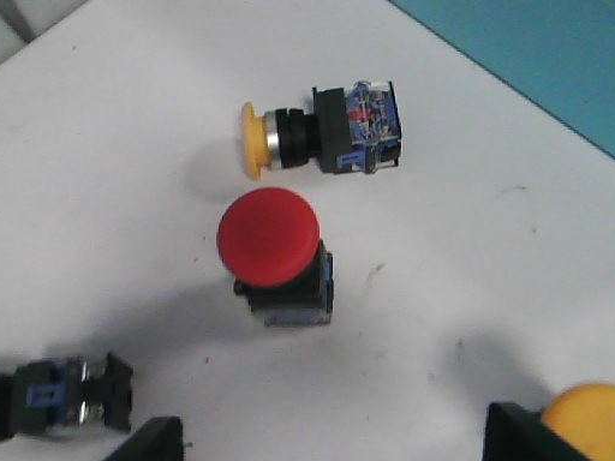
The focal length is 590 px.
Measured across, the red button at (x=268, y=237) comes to 4 centimeters.
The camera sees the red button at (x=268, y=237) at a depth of 21 centimeters.
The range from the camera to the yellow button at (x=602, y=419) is 19 centimeters.
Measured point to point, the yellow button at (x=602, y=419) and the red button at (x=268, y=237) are 13 centimeters apart.
